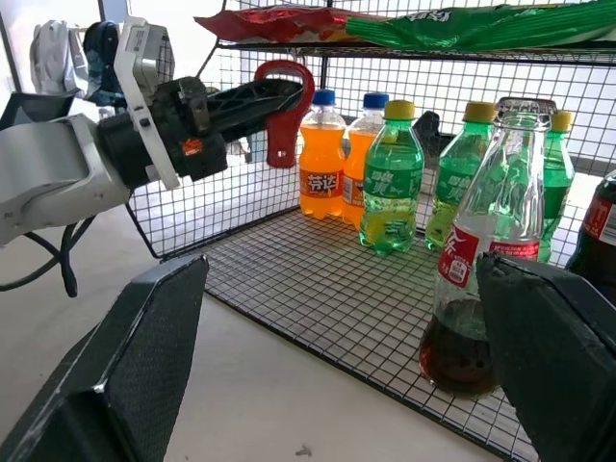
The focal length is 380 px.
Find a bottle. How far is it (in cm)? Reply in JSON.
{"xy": [395, 159], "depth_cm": 36.8}
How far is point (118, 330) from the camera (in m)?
0.063
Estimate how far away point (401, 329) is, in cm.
29.4
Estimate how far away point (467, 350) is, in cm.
22.3
